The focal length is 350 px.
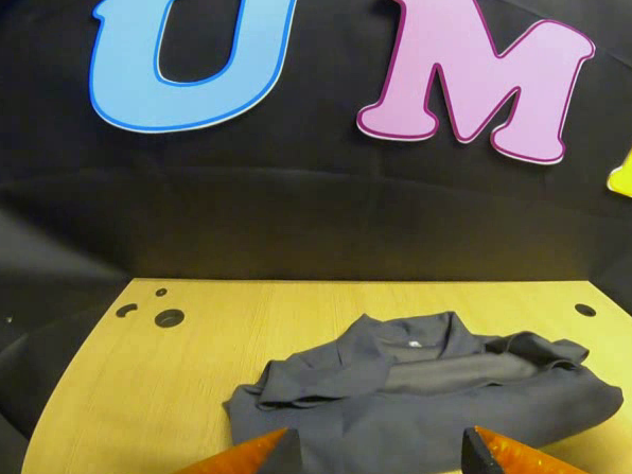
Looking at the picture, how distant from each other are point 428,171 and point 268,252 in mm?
302

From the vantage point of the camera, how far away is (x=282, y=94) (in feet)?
1.268

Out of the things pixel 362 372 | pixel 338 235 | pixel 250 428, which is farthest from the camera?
pixel 338 235

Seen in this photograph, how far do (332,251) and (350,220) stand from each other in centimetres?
7.9

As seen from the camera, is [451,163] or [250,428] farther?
[451,163]

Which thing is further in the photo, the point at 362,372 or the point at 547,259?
the point at 547,259

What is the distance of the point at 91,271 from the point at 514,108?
0.787m

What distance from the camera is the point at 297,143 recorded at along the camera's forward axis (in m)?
0.437

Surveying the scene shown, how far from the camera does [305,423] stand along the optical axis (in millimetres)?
305

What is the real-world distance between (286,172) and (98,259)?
426 millimetres

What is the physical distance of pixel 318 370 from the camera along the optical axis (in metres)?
0.409

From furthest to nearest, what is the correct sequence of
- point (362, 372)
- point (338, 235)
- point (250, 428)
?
point (338, 235) > point (362, 372) > point (250, 428)

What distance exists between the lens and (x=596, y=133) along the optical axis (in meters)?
0.385

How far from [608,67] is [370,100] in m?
0.392

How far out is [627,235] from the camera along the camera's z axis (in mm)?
511

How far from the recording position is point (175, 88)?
1.173 feet

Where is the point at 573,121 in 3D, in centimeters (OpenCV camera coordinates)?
(36.7, -22.1, 37.8)

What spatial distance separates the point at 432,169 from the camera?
1.516 ft

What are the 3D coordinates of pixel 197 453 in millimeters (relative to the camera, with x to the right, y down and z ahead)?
(-148, 258, 289)

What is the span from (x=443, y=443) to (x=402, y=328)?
0.772 feet

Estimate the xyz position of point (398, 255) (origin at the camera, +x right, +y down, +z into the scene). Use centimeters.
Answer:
(14.3, 3.5, 57.9)

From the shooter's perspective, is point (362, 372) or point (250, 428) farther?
point (362, 372)

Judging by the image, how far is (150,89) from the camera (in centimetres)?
35.0
